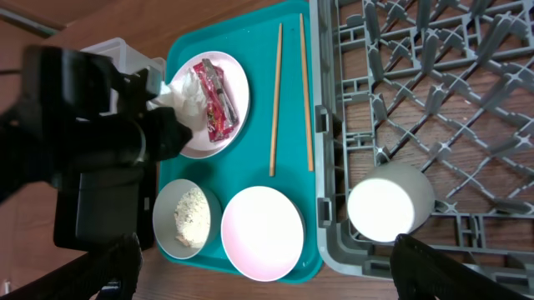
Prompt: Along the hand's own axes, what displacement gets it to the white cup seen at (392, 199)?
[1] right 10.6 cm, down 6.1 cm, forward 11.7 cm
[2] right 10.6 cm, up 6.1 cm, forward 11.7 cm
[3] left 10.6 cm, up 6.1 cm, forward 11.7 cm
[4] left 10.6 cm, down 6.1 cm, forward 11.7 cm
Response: [1]

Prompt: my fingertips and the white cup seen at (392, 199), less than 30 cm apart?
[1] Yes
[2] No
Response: [1]

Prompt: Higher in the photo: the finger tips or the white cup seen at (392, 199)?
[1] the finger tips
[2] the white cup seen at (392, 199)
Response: [2]

